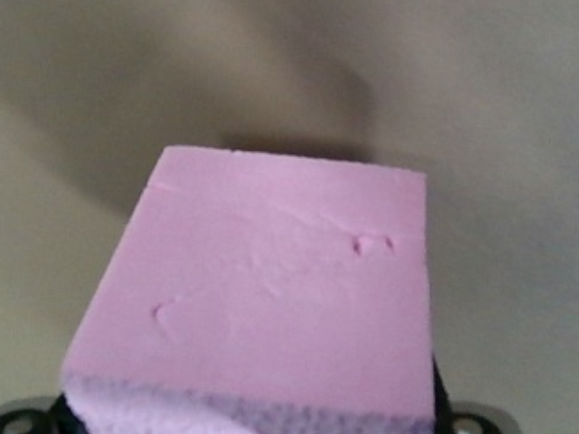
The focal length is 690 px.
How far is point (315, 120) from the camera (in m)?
0.179
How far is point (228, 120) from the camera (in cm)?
18.4
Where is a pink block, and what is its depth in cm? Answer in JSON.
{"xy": [247, 363], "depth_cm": 11.4}
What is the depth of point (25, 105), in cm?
19.2
